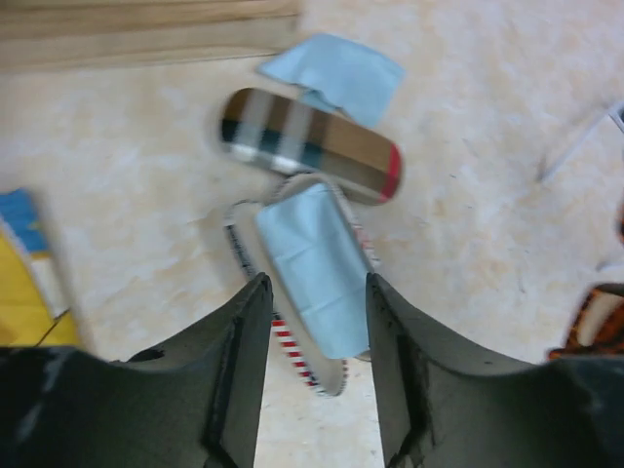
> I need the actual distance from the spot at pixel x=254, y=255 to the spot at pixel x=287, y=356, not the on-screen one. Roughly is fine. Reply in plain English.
The spot at pixel x=287, y=356 lies at a distance from the spot at pixel x=254, y=255 of about 9 cm.
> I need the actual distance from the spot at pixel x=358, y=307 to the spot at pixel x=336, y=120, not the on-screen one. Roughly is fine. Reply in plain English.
The spot at pixel x=336, y=120 lies at a distance from the spot at pixel x=358, y=307 of about 15 cm.
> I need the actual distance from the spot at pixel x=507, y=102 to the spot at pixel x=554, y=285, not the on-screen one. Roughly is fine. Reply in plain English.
The spot at pixel x=554, y=285 lies at a distance from the spot at pixel x=507, y=102 of about 20 cm.
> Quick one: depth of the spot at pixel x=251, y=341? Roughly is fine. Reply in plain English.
The spot at pixel x=251, y=341 has a depth from the camera of 12 cm.
